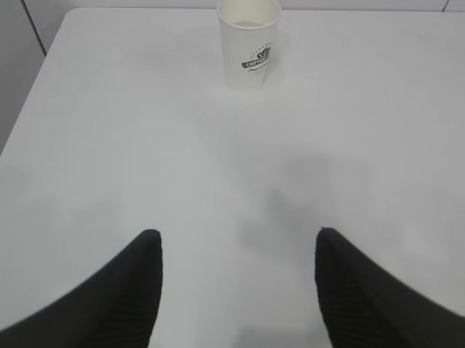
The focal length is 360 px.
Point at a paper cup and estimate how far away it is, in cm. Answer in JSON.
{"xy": [262, 14], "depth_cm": 50.0}
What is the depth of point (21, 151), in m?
0.46
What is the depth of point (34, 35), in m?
0.72
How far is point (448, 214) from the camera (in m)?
0.42
